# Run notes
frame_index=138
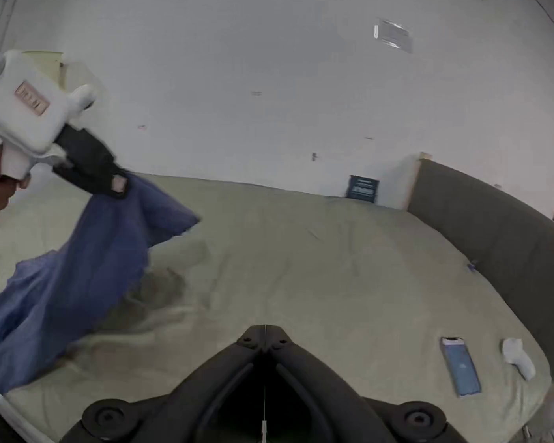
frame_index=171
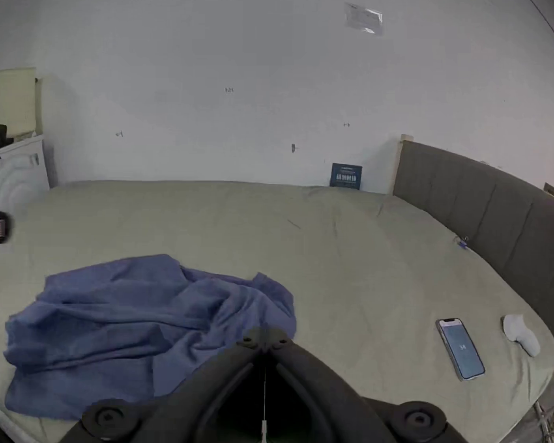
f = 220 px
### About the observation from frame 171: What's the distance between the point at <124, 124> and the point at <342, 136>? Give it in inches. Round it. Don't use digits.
Forty-seven inches.

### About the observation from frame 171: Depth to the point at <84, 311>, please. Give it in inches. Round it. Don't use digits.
Ten inches.

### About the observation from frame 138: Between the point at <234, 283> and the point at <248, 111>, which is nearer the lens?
The point at <234, 283>.

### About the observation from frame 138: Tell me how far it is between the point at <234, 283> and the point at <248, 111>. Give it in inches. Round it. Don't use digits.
Thirty-six inches.

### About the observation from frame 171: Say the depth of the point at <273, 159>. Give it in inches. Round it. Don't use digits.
Forty-five inches.

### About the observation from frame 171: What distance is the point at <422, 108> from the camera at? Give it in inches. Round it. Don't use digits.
Forty-one inches.

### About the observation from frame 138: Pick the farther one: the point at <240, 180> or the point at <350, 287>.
The point at <240, 180>.

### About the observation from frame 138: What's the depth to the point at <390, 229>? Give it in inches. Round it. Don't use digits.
Thirty-one inches.

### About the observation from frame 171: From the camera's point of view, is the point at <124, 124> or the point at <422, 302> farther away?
The point at <124, 124>.

